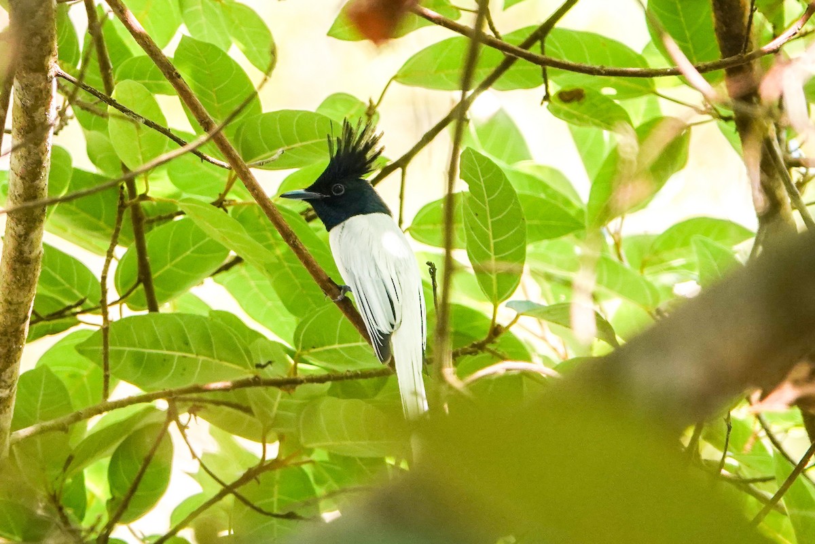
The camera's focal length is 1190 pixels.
Wider than 0.08 metres? I mean the green leaf at x=172, y=351.
[A] No
[B] Yes
A

Would you say the green leaf at x=172, y=351 or the white bird is farther from the camera?
[A] the white bird
[B] the green leaf
A

Check whether the white bird measures more than 0.1 metres from side to side.
[A] No
[B] Yes
A

What does the green leaf at x=172, y=351 measure lengthwise?
[A] 0.22 metres
[B] 0.11 metres
[C] 0.45 metres
B

